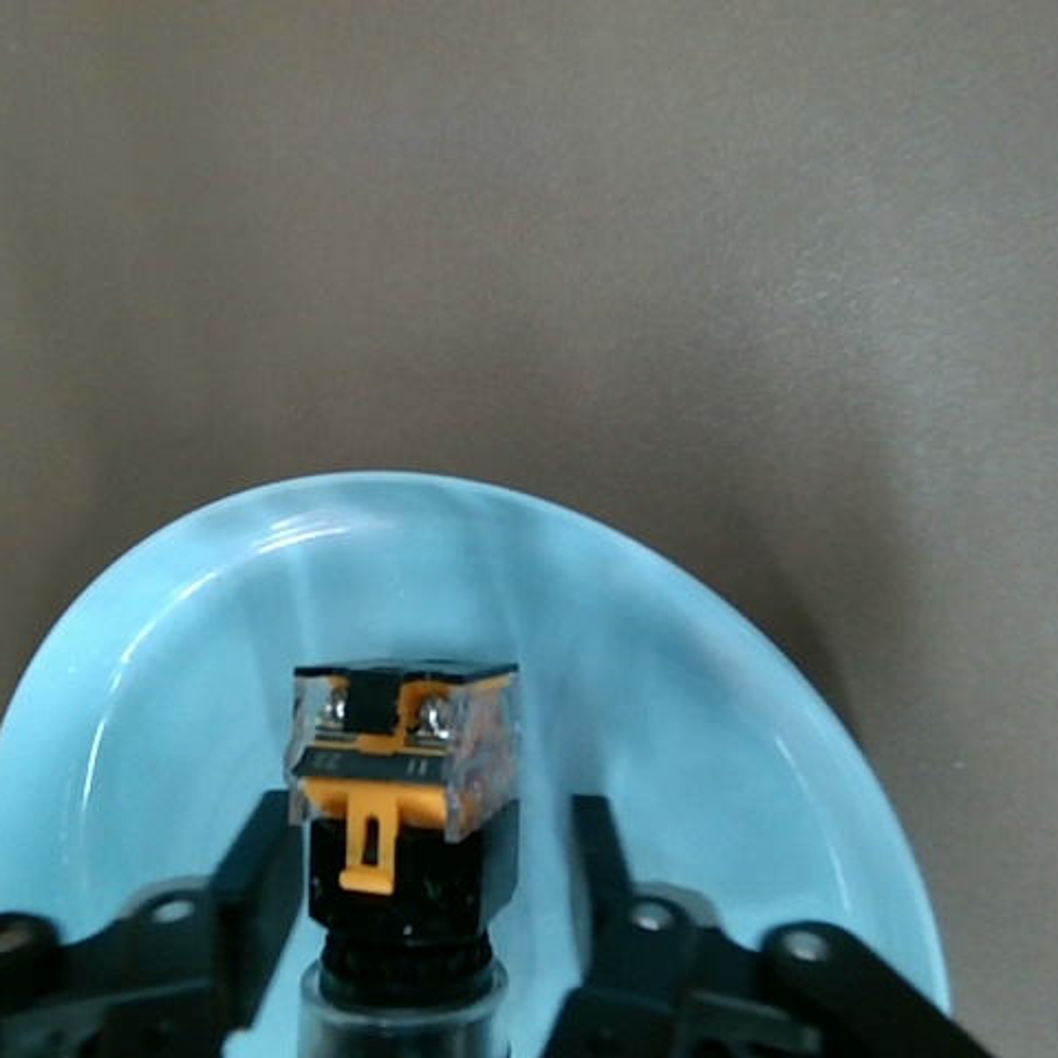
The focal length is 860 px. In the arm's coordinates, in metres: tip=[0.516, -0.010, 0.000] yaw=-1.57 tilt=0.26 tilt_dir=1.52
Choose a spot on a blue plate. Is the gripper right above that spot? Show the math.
Blue plate: at (142, 739)
Going straight down, the gripper lands at: (441, 842)
Error right in the picture ~ -0.064 m
Error up in the picture ~ 0.017 m
Picture right, in the arm's axes = (cos(yaw), sin(yaw)) = (cos(-1.57), sin(-1.57)) = (0.001, -1.000)
Picture up, in the arm's axes = (-sin(yaw), cos(yaw)) = (1.000, 0.001)
Move = error right * picture right + error up * picture up = -0.064 * (0.001, -1.000) + 0.017 * (1.000, 0.001) = (0.017, 0.064) m
New position = tip + move = (0.516, -0.010) + (0.017, 0.064) = (0.533, 0.054) m
Length of the move = sqrt(0.017**2 + 0.064**2) = 0.066 m
Lined up (within 0.02 m)? 0.066 >= 0.02, so no
